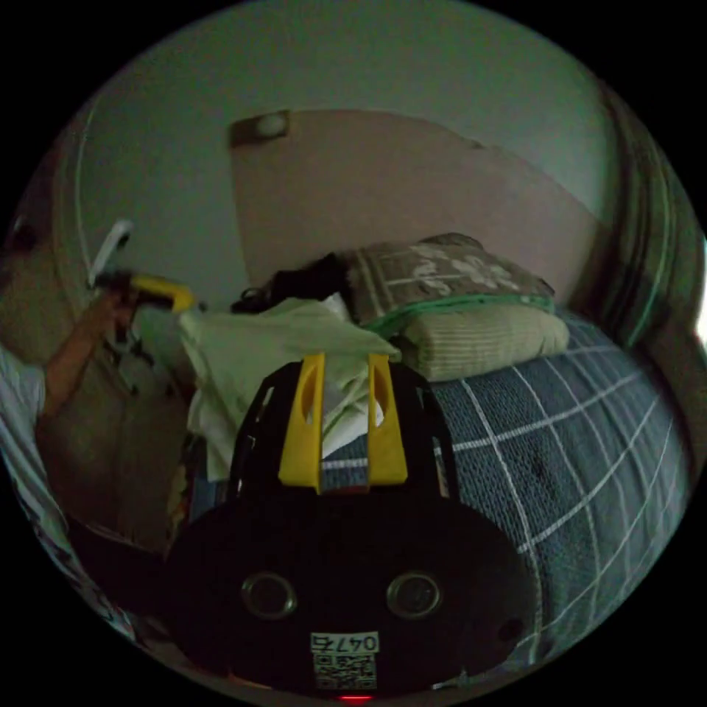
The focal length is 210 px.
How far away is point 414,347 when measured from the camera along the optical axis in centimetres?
55.9

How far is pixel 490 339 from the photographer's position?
54.7 cm
